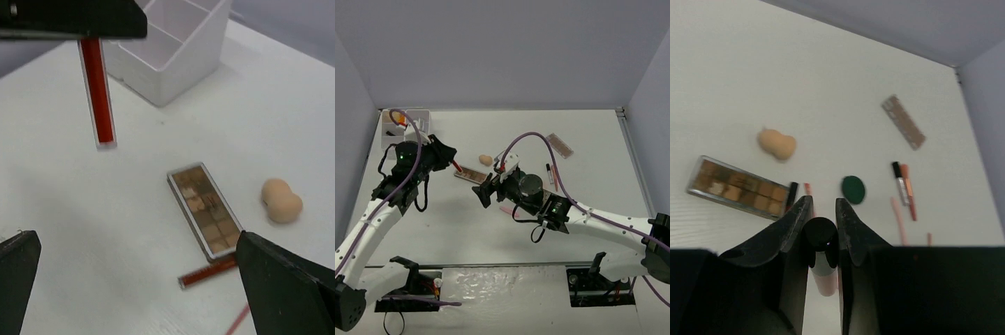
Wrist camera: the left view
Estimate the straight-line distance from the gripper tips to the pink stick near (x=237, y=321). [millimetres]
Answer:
243 millimetres
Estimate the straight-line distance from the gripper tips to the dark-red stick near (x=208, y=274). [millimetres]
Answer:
238 millimetres
